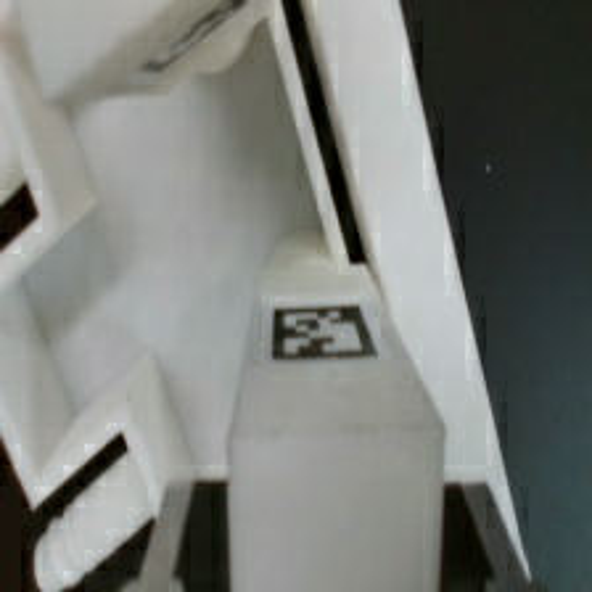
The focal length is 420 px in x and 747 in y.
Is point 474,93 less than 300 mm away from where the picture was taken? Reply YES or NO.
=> YES
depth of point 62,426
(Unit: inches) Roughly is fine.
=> About 6 in
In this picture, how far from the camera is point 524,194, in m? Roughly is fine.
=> About 0.15 m
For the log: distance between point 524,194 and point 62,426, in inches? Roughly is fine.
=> About 6 in
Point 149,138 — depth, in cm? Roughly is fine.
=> About 14 cm
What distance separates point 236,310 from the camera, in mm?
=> About 147 mm
